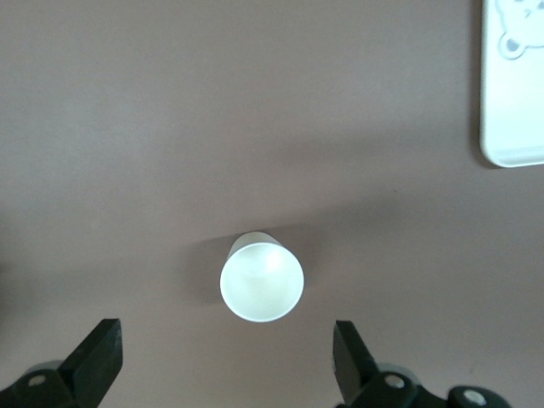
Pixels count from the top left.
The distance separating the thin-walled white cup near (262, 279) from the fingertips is 0.248 m.
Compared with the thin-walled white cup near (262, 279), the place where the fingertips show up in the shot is lower.
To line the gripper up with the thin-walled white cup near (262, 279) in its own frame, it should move 0.024 m to the right and 0.045 m down.
